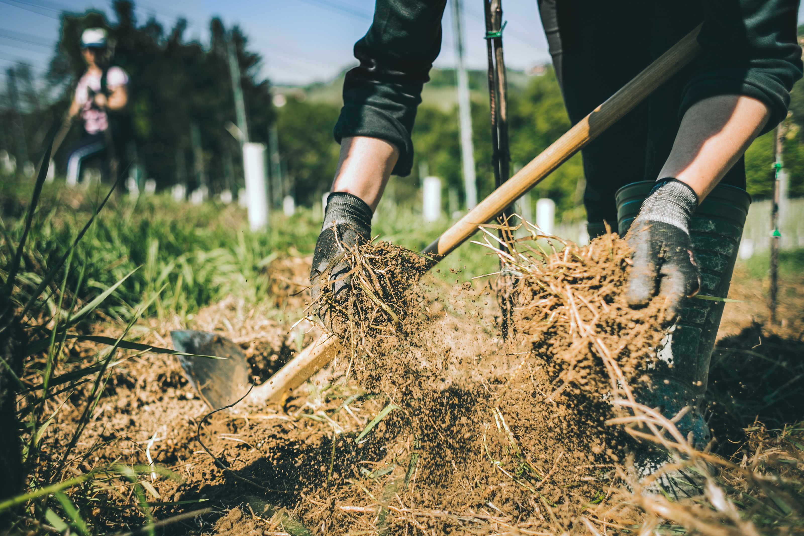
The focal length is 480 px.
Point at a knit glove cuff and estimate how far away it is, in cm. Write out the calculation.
Pixel: (669, 204)
Edge pixels: (639, 211), (697, 198)
Span in the image = sqrt((697 - 639)**2 + (211 - 198)**2) = 59 px
Real span ~ 7.6 cm
Depth = focal length * real span / span in the image = 480 * 7.6 / 59 = 61.8 cm
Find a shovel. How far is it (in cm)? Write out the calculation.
Pixel: (454, 235)
Edge pixels: (209, 403), (699, 50)
Span in the image = sqrt((699 - 209)**2 + (403 - 50)**2) = 604 px
Real span ~ 94.0 cm
Depth = focal length * real span / span in the image = 480 * 94.0 / 604 = 74.7 cm
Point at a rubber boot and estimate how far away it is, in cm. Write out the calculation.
Pixel: (695, 314)
Edge pixels: (654, 468), (717, 186)
Span in the image = sqrt((717 - 654)**2 + (468 - 186)**2) = 289 px
Real span ~ 40.2 cm
Depth = focal length * real span / span in the image = 480 * 40.2 / 289 = 66.8 cm
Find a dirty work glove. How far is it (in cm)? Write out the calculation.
Pixel: (664, 249)
Edge pixels: (664, 323), (669, 178)
Span in the image = sqrt((669 - 664)**2 + (323 - 178)**2) = 145 px
Real span ~ 17.6 cm
Depth = focal length * real span / span in the image = 480 * 17.6 / 145 = 58.3 cm
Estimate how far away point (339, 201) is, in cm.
74.3
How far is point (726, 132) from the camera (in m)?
0.621
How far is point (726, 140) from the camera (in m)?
0.618
